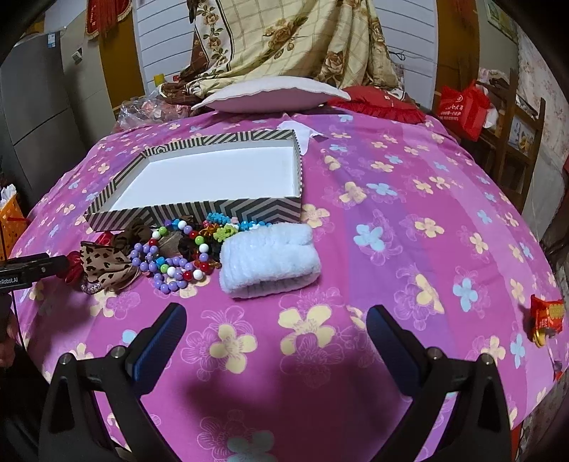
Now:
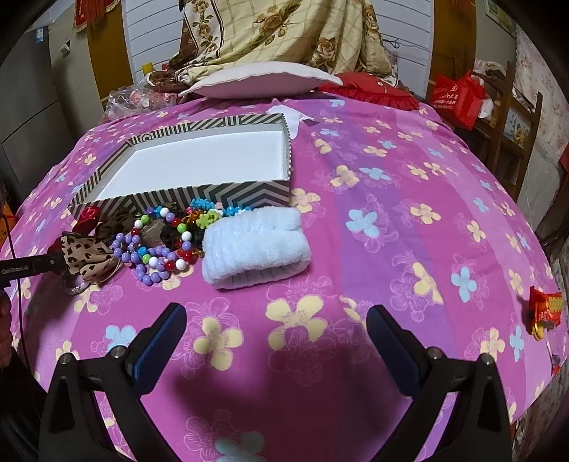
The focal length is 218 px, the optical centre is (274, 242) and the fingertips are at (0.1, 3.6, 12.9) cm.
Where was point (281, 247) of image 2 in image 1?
[293, 261]
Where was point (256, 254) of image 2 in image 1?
[271, 266]
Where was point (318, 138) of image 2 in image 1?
[328, 155]
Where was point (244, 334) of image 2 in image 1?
[258, 340]
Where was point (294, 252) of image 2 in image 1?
[306, 265]
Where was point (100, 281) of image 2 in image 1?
[117, 288]
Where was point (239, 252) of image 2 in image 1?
[256, 265]
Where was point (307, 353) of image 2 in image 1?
[316, 357]
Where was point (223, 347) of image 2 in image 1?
[238, 352]
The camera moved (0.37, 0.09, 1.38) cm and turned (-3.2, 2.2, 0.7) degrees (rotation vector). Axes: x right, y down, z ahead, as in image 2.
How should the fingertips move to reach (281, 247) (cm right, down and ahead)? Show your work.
Match in image 1: (293, 261)
Lens distortion: small
With the camera's turn undone = (293, 261) rotated by (3.2, -2.2, -0.7) degrees = (285, 249)
Shift in x = 285 − 281 = 4 px, too small to triangulate
Depth by eye ≈ 14.2 cm
Right of the camera = (x − centre x) × depth ÷ focal length = (281 − 274) × 14.2 ÷ 218 = 0.5 cm
Down from the camera = (y − centre y) × depth ÷ focal length = (247 − 242) × 14.2 ÷ 218 = 0.3 cm
From the fingertips = (right, down, depth) − fingertips = (0.5, 0.3, 14.2) − (0.1, 3.6, 12.9) = (0.4, -3.3, 1.3) cm
Between the fingers? no
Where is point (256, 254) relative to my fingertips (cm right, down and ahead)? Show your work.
Match in image 1: (271, 266)
Lens distortion: small
With the camera's turn undone = (271, 266) rotated by (3.2, -2.2, -0.7) degrees = (263, 254)
Shift in x = 263 − 256 = 7 px, too small to triangulate
Depth by eye ≈ 13.9 cm
Right of the camera = (x − centre x) × depth ÷ focal length = (256 − 274) × 13.9 ÷ 218 = -1.1 cm
Down from the camera = (y − centre y) × depth ÷ focal length = (254 − 242) × 13.9 ÷ 218 = 0.8 cm
From the fingertips = (right, down, depth) − fingertips = (-1.1, 0.8, 13.9) − (0.1, 3.6, 12.9) = (-1.2, -2.8, 1.0) cm
Between the fingers? no
